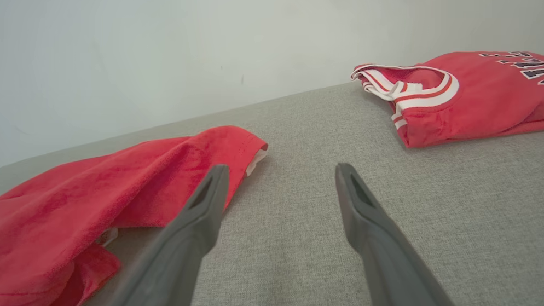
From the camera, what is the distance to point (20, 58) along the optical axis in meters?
0.595

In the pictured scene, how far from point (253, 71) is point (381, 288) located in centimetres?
55.2

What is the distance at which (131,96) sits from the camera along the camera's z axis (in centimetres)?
61.8

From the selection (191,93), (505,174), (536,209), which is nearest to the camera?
(536,209)

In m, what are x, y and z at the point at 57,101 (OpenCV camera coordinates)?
(-0.483, -0.116, 0.636)

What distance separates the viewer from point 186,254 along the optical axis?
0.074m

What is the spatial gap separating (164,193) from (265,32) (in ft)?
1.378

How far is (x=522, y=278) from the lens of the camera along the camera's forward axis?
0.129 m

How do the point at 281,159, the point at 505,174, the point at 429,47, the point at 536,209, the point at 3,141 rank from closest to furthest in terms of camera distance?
1. the point at 536,209
2. the point at 505,174
3. the point at 281,159
4. the point at 429,47
5. the point at 3,141

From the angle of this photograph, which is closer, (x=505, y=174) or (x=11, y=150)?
(x=505, y=174)

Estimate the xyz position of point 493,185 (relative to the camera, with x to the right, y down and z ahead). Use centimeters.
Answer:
(15.9, 2.3, 17.9)

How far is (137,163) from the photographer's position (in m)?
0.254

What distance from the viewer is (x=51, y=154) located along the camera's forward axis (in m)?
0.472

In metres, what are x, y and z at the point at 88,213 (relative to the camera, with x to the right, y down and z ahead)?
(-0.131, 0.043, 0.199)

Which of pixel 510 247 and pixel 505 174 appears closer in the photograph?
pixel 510 247

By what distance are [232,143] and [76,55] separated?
21.02 inches

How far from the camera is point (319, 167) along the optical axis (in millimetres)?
242

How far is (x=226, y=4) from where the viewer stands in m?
0.518

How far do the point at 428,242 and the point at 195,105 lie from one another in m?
0.556

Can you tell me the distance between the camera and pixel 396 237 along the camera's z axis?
0.237 feet

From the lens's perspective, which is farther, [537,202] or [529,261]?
[537,202]

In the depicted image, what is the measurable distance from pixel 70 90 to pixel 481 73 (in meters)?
0.749

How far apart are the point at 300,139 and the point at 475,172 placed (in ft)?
0.528
